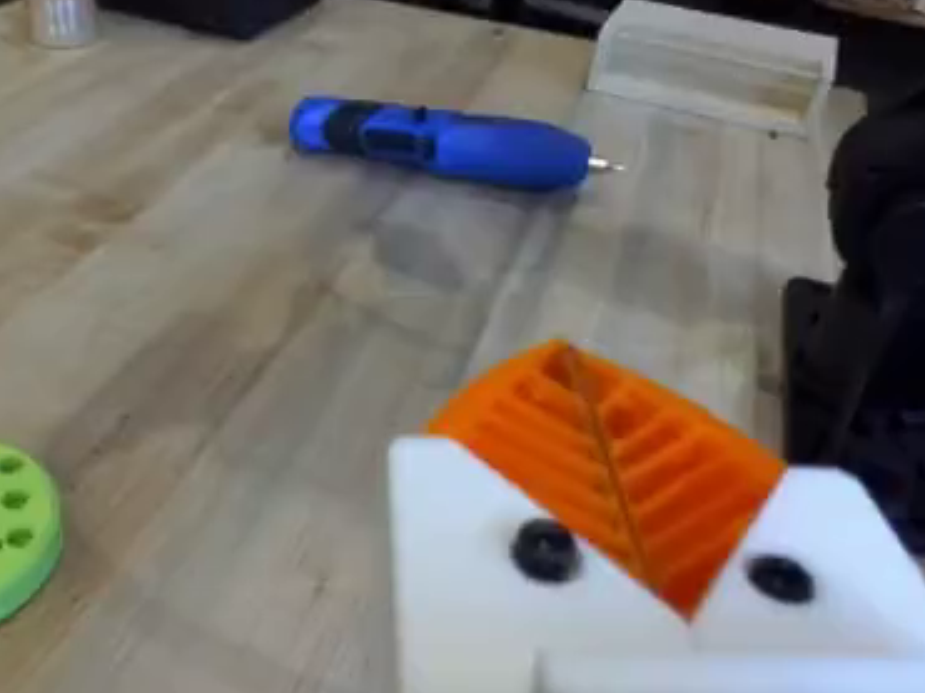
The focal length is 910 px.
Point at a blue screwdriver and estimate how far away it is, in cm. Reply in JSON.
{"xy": [507, 153], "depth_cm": 59.7}
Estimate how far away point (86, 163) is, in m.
0.607
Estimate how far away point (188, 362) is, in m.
0.449
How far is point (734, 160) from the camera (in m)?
0.688
